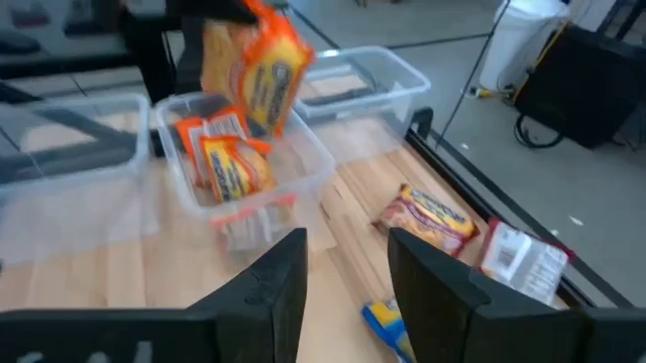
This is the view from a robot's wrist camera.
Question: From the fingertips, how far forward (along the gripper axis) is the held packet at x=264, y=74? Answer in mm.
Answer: The axial distance from the jaws to the held packet at x=264, y=74 is 223mm.

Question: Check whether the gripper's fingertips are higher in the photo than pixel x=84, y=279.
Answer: Yes.

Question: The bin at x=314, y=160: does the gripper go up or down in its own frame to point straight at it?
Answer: To aim directly at the bin at x=314, y=160, the end effector must shift, in its own frame, down.

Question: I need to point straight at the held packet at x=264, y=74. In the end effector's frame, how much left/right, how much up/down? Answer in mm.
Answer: To line the gripper up with the held packet at x=264, y=74 in its own frame, it should move 62mm left and 44mm up.

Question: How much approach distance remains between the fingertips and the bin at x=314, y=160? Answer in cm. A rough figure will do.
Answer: Ignoring sideways offset, the bin at x=314, y=160 is ahead of the fingertips along the approach axis by 33cm.

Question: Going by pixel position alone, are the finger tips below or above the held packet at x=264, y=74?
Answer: In the image, the finger tips are below the held packet at x=264, y=74.

